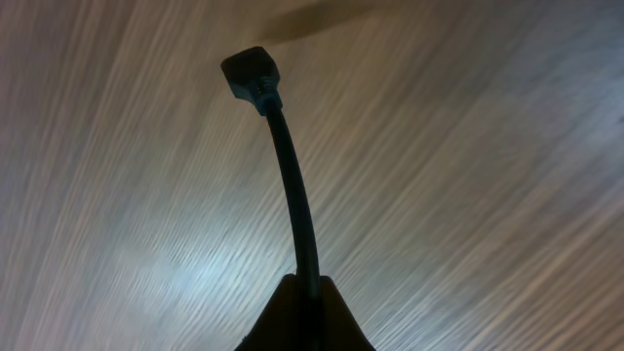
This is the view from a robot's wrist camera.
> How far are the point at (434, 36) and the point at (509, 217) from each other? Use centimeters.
9.9
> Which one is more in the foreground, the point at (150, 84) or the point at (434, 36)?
point at (434, 36)
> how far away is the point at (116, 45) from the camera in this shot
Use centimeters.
17.2
